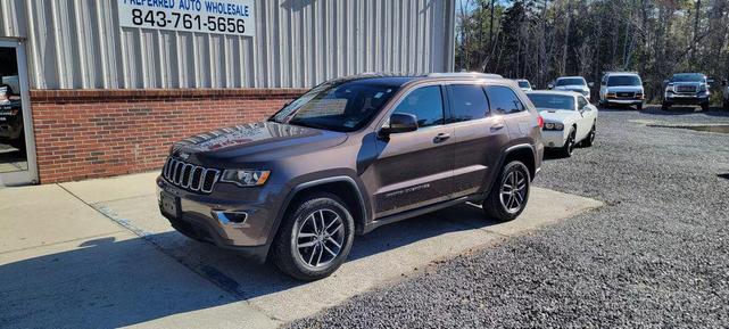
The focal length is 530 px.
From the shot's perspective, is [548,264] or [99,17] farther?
[99,17]

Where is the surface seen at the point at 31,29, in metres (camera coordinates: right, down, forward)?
(-4.74, -1.93, 7.49)

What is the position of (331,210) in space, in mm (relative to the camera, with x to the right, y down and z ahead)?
(-276, 380, 4398)

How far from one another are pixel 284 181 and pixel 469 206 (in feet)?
12.0

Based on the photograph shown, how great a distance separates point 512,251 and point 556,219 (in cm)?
154

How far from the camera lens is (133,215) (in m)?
6.36

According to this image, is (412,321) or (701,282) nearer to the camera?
(412,321)

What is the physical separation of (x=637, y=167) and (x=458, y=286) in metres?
7.45

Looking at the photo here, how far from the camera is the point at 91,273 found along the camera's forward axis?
456 cm

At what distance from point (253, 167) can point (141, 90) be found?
548 centimetres

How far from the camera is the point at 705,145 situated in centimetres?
1403

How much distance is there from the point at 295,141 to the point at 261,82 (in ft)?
20.6

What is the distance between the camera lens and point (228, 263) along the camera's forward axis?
4.82m

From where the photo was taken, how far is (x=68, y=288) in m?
4.25

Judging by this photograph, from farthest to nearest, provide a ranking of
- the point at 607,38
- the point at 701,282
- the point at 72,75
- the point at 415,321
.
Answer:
the point at 607,38
the point at 72,75
the point at 701,282
the point at 415,321

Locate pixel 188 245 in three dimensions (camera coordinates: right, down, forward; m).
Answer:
(-1.77, 0.81, 5.29)

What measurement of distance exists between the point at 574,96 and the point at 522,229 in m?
8.06

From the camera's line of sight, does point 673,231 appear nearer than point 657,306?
No

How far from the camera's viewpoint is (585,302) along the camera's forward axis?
4094 millimetres

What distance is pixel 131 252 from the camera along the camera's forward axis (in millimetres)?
5094

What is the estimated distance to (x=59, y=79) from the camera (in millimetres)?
7812

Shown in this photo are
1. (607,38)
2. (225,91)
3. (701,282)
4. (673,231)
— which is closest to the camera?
(701,282)

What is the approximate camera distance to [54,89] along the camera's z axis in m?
7.78
